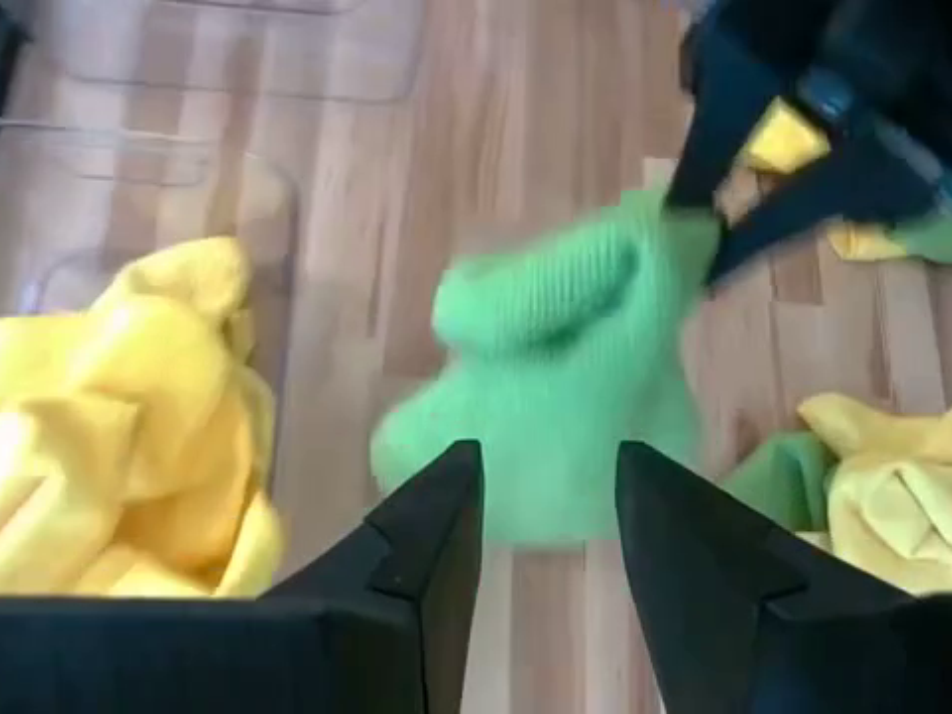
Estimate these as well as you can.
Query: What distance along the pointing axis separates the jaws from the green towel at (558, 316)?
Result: 0.07 m
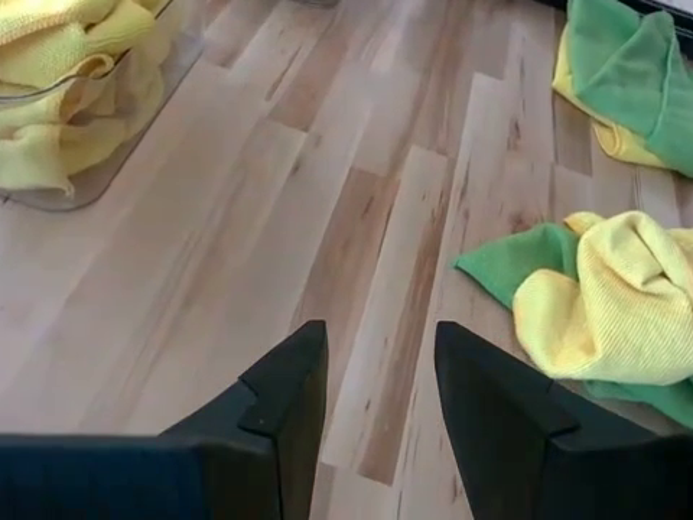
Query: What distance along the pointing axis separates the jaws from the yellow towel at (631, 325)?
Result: 0.16 m
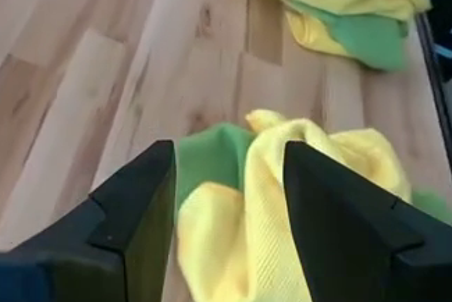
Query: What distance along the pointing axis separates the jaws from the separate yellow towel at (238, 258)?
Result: 0.12 m
